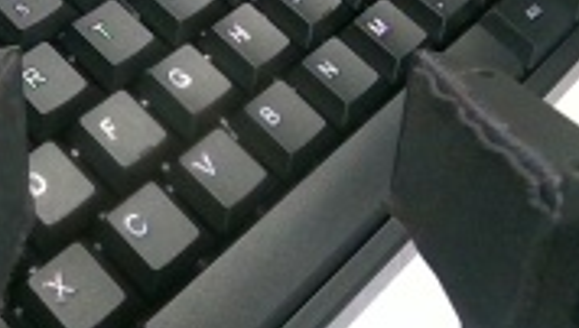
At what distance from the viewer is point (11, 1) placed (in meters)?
0.143

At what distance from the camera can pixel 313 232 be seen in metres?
0.141

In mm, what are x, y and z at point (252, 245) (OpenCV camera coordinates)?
(-7, 16, 135)

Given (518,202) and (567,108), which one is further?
(567,108)

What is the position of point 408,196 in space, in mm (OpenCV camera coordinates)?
(18, 5, 114)

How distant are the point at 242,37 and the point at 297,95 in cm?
1.8

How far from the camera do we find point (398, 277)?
6.37 inches

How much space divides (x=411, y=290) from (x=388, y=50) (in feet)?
0.177

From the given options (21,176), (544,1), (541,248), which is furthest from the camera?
(544,1)

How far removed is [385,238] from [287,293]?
0.027 metres

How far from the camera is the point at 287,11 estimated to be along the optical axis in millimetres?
164

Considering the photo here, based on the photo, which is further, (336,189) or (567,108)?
(567,108)

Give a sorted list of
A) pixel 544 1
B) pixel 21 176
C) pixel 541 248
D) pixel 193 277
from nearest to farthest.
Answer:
pixel 541 248
pixel 21 176
pixel 193 277
pixel 544 1

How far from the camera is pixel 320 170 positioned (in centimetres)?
14.8

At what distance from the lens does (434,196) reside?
106 mm

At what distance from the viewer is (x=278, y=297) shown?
132 mm

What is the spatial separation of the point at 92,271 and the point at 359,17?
0.087 metres

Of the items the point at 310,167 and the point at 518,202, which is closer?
the point at 518,202

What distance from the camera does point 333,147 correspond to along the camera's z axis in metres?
0.156

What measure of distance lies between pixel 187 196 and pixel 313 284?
0.098ft

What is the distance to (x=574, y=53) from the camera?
0.190 metres

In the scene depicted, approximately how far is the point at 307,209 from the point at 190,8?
0.052 metres

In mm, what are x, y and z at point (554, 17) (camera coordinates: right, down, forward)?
(64, -36, 187)
